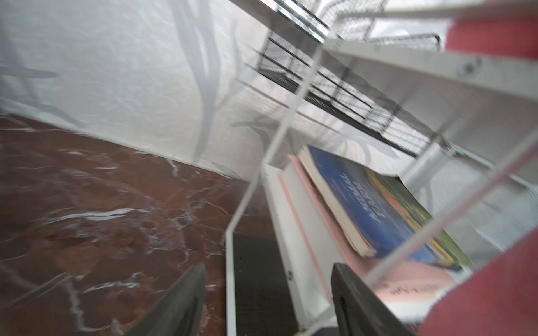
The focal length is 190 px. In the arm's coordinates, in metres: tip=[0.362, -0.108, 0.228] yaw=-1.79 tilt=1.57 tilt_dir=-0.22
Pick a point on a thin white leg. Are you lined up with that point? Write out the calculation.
Thin white leg: at (230, 276)
Where the gripper would land, going straight down: below the picture
Error right in the picture ≈ 0.037 m
Error up in the picture ≈ 0.134 m
Picture right, in the arm's axes = (cos(yaw), sin(yaw)) = (cos(-1.79), sin(-1.79)) = (-0.217, -0.976)
Picture up, in the arm's axes = (-sin(yaw), cos(yaw)) = (0.976, -0.217)
Move = error right * picture right + error up * picture up = 0.037 * (-0.217, -0.976) + 0.134 * (0.976, -0.217) = (0.123, -0.065) m
New position = tip + move = (0.362, -0.108) + (0.123, -0.065) = (0.485, -0.173) m
Distance to move = sqrt(0.123^2 + (-0.065)^2) = 0.139 m
Lined up (within 0.02 m)? 0.139 >= 0.02, so no
